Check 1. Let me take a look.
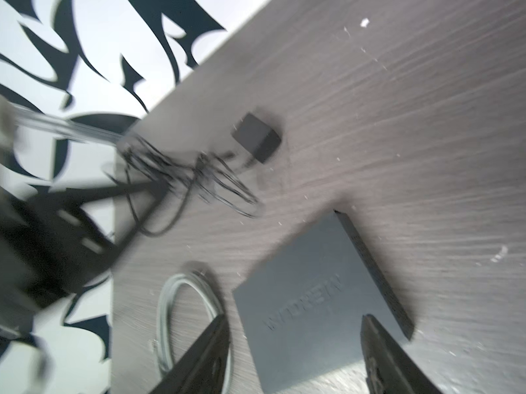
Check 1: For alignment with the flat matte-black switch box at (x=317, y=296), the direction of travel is right.
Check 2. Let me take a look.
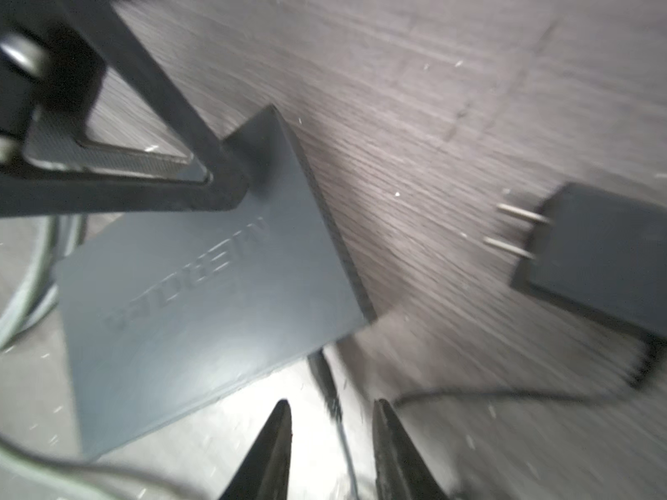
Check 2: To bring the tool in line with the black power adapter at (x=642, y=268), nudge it right.
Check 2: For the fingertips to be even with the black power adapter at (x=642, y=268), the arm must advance 10 mm.
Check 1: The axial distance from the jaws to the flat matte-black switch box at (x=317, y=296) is 74 mm.
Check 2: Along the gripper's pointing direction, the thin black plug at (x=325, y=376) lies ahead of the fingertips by 30 mm.
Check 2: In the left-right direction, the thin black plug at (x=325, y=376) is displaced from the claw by 2 mm to the left.
